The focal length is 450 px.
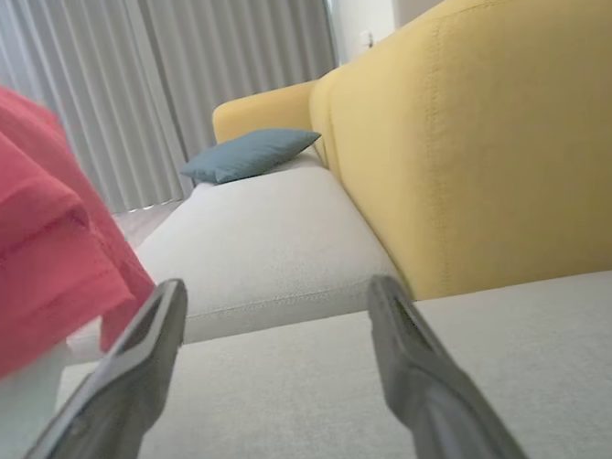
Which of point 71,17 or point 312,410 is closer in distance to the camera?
point 312,410

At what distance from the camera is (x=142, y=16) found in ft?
11.61

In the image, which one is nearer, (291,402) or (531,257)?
(291,402)

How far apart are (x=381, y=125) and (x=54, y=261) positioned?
2.017ft

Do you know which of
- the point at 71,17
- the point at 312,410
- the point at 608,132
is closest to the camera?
the point at 312,410

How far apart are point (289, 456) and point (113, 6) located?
4.04 metres

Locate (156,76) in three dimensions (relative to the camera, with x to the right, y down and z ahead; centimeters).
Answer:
(-121.2, -124.3, 364.4)

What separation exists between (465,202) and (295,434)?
37.2cm

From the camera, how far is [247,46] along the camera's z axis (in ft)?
11.92

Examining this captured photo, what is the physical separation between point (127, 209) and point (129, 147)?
53.7 cm

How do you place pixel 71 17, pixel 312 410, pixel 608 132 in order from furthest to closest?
pixel 71 17
pixel 608 132
pixel 312 410

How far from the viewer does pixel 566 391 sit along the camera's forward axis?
298 mm

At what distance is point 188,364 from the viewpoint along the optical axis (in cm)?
42.1

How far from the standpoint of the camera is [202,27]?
3.58 m

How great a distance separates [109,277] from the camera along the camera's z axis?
184 mm

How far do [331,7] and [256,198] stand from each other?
2.70 meters

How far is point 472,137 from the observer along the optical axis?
53.8 cm

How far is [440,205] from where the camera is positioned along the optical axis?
0.57m

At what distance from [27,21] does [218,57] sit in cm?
155.2

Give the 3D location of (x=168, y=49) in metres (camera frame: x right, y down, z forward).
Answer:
(-1.101, -1.438, 3.611)

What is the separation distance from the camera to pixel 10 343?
0.17m

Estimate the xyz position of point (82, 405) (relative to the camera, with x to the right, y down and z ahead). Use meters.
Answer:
(-0.037, 0.029, 0.070)

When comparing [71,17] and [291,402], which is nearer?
[291,402]
